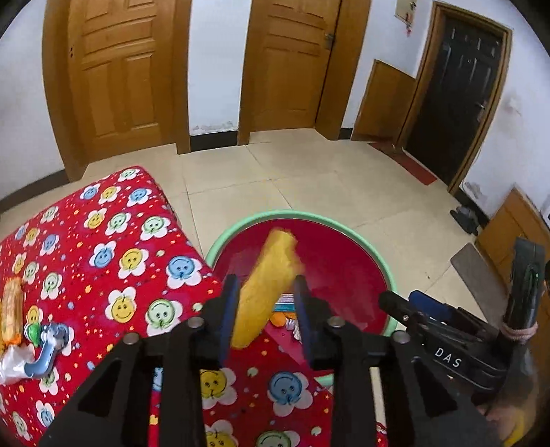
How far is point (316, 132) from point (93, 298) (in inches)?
85.99

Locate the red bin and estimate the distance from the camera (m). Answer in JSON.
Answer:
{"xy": [345, 234], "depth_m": 0.317}

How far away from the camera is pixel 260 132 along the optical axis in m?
1.805

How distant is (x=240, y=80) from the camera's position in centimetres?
120.6

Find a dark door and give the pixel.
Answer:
[453,92]

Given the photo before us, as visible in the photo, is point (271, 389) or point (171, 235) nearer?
point (271, 389)

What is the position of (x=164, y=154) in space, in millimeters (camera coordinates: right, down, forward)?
(-793, -495, 1373)

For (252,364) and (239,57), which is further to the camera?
(239,57)

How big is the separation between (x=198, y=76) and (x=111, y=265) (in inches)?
52.25

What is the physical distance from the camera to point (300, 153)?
1622 millimetres

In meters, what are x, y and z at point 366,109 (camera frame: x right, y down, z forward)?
(0.894, -1.100, 1.781)

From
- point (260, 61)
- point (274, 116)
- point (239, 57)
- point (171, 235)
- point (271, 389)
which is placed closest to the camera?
point (271, 389)

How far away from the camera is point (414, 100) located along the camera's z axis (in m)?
1.763

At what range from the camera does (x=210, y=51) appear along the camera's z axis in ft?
3.182

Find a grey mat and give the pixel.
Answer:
(474, 264)

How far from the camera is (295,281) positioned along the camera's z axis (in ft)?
0.370

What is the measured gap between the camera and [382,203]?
4.356 feet

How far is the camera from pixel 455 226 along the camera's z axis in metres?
1.316

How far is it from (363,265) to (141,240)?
299 millimetres

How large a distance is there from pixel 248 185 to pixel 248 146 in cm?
49.3
